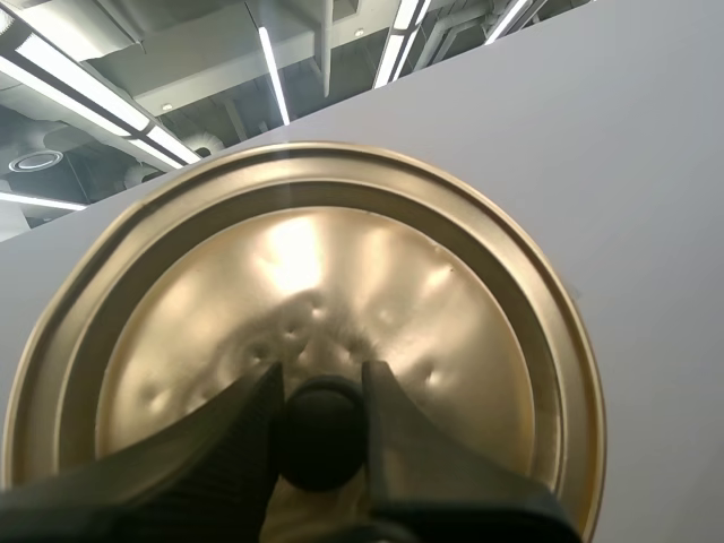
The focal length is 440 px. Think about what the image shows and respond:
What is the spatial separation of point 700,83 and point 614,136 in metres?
0.094

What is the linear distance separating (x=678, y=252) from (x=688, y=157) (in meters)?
0.081

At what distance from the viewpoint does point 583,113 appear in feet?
1.189

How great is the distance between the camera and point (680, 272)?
344 mm

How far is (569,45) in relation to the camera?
37.3cm

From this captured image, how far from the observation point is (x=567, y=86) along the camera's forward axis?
1.202 ft

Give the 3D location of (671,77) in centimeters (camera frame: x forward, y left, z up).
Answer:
(37.1, -25.7, 16.5)

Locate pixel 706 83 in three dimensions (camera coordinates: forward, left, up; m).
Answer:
(0.371, -0.286, 0.159)

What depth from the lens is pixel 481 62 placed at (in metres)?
0.365

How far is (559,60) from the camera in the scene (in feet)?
1.215

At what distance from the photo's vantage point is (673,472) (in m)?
0.317

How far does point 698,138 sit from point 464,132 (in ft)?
0.647

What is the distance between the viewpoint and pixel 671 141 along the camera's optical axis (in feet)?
1.181

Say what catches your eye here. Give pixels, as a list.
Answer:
- lid (339, 261)

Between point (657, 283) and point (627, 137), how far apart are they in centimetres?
12.2
